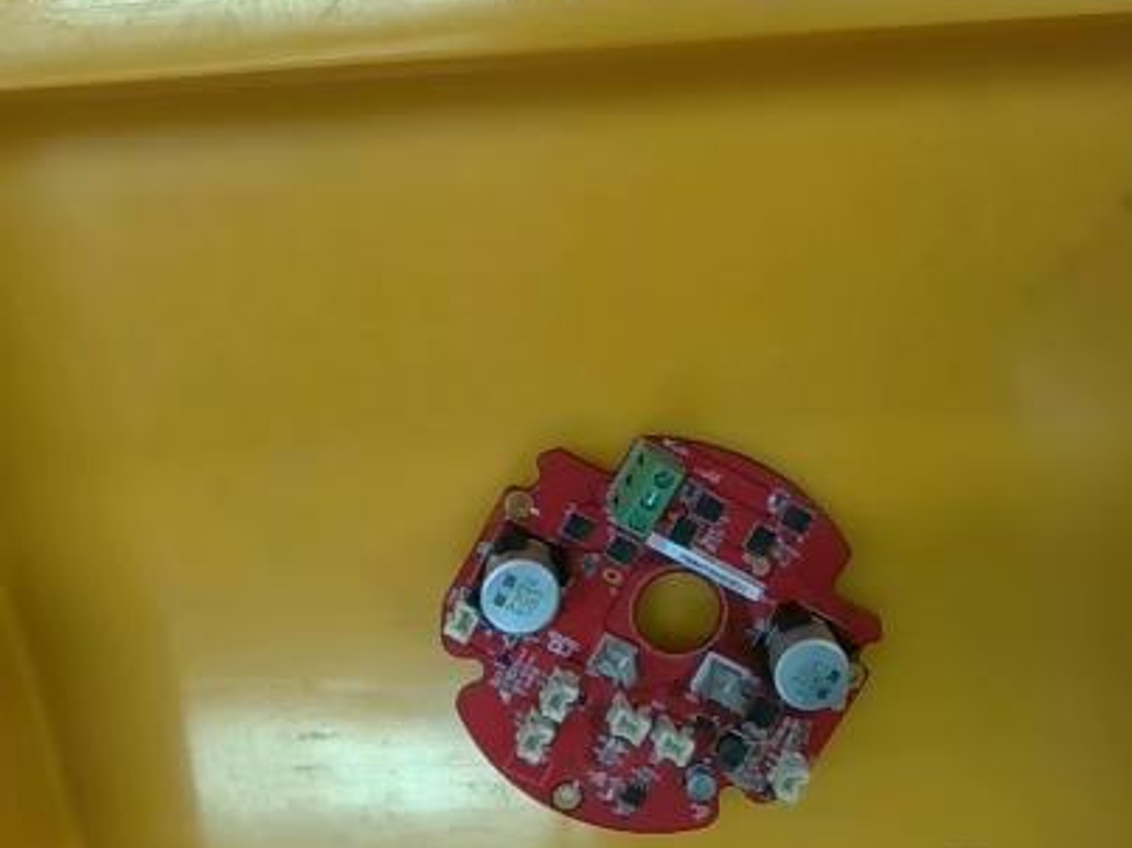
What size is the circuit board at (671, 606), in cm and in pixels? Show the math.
Actual size ≈ 8.9 cm
Edges: (558, 810), (752, 461)
Apparent size = √((752 - 558)² + (810 - 461)²) = 399 px
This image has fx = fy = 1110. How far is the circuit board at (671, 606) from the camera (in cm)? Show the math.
Depth = focal length × actual size / apparent size = 1110 × 8.9 / 399 = 24.8 cm
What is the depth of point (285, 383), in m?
0.231
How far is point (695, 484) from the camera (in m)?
0.233
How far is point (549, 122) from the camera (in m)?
0.213
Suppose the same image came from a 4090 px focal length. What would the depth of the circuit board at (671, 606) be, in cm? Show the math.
Depth = focal length × actual size / apparent size = 4090 × 8.9 / 399 = 91.2 cm
